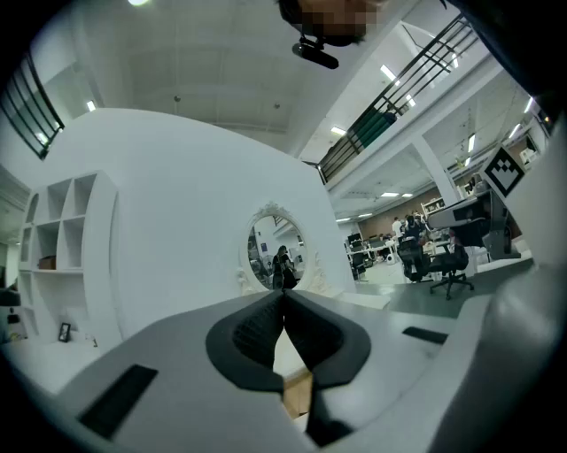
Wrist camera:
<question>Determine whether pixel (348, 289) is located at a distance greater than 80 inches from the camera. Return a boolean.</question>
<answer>false</answer>
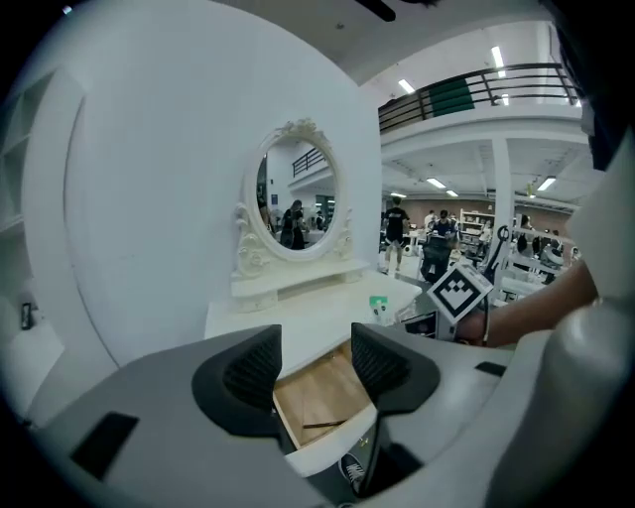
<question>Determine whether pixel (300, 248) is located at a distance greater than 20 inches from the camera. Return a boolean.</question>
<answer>true</answer>
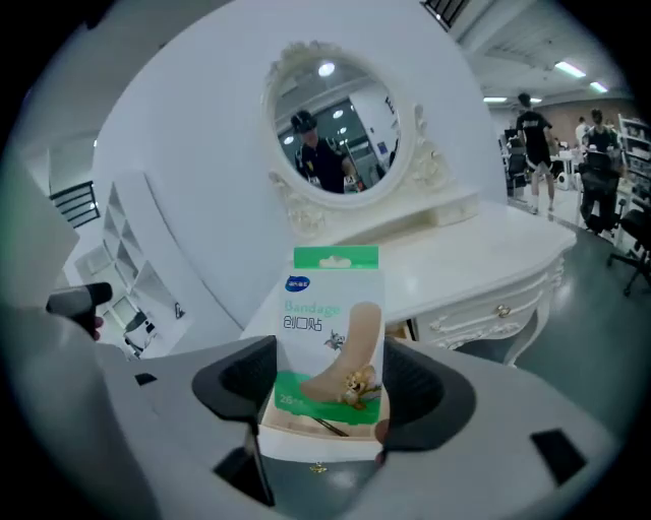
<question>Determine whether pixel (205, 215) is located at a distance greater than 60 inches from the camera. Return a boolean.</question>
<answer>false</answer>
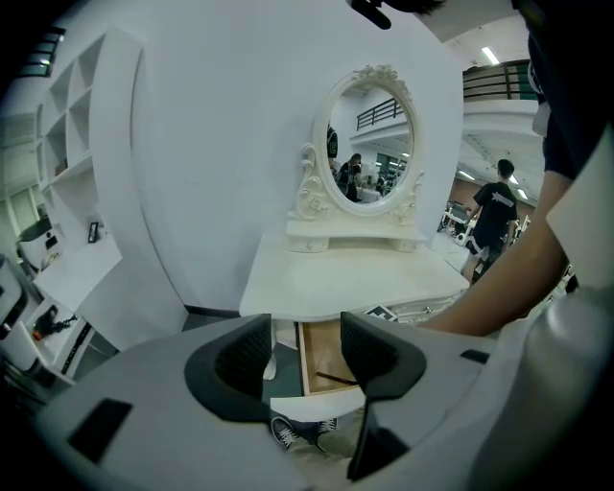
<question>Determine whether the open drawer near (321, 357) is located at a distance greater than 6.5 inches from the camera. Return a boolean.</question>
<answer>true</answer>
